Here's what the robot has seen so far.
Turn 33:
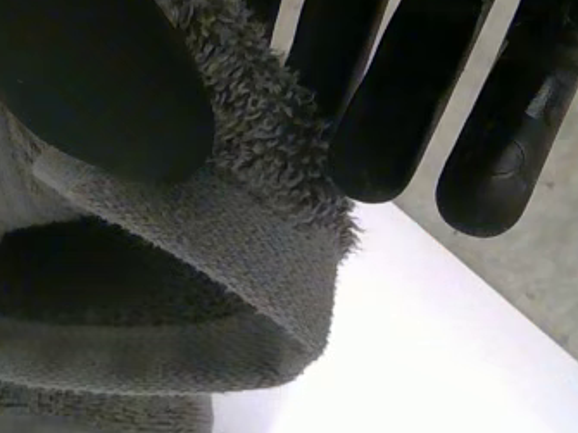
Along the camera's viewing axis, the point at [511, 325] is 63 cm out.
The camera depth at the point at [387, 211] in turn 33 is 65 cm.
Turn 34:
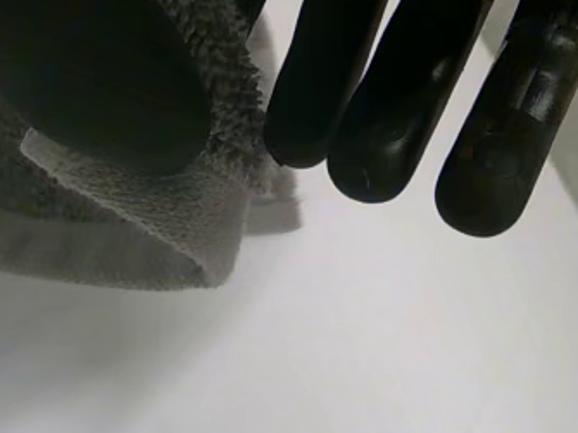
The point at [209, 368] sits 30 cm from the camera.
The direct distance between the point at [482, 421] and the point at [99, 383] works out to 27 cm.
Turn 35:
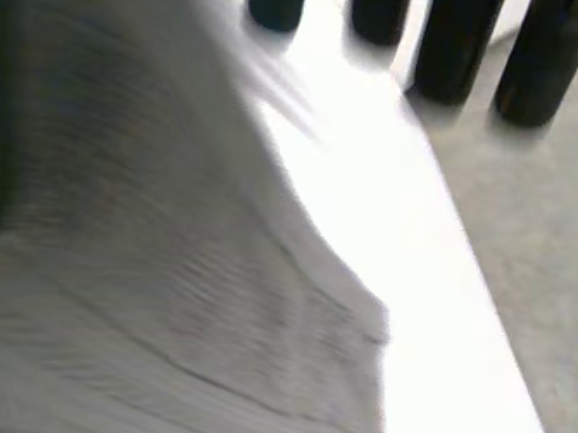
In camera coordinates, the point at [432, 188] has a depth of 75 cm.
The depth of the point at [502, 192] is 79 cm.
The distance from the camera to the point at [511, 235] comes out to 76 cm.
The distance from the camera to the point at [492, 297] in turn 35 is 74 cm.
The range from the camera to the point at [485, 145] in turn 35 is 83 cm.
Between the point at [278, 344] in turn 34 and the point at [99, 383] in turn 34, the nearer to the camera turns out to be the point at [99, 383] in turn 34.
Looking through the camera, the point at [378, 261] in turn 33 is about 55 cm away.
